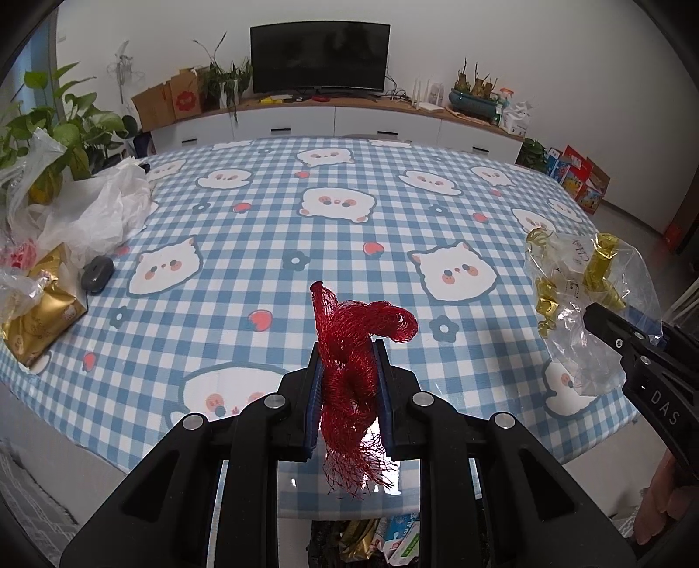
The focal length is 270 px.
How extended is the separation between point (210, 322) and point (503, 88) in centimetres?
193.8

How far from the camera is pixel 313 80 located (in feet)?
3.730

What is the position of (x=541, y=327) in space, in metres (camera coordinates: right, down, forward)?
(0.132, 0.027, 0.146)

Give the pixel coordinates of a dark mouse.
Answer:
(97, 273)

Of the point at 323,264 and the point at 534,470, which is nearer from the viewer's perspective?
the point at 534,470

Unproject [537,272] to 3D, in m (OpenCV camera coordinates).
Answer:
(0.133, -0.010, 0.154)

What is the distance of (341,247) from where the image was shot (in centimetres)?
29.7

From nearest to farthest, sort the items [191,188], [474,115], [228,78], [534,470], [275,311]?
[534,470] → [275,311] → [191,188] → [228,78] → [474,115]

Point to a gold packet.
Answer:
(39,315)

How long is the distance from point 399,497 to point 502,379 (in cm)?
13.8

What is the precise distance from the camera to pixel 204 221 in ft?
1.043

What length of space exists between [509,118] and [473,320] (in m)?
1.599

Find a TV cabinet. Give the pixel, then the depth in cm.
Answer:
[332,122], 122.4 cm

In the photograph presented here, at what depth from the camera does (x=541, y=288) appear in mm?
147

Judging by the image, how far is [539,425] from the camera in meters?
0.175

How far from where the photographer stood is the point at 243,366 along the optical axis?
20.5cm

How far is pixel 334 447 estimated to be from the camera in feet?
0.335

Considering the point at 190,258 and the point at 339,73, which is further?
the point at 339,73

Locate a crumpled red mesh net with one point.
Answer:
(354, 350)

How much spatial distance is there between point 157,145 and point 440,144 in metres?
1.708

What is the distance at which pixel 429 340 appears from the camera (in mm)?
231
